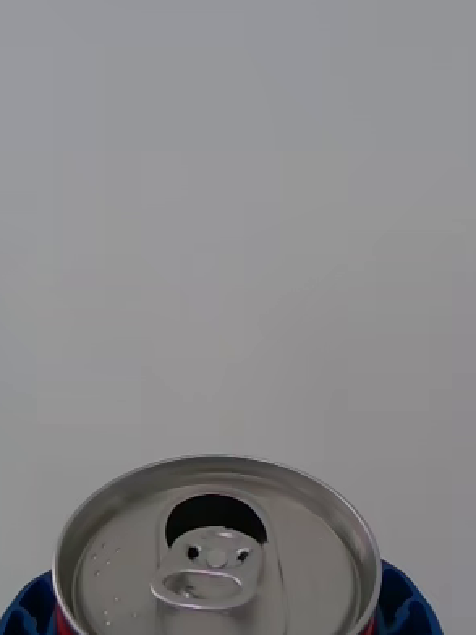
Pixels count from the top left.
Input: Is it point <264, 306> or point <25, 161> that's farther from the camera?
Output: Point <25, 161>.
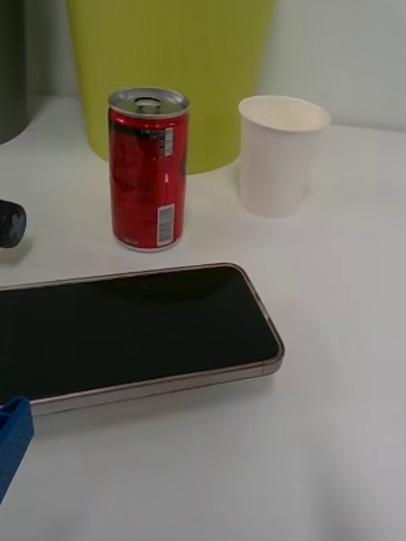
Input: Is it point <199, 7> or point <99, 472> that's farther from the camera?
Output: Point <199, 7>.
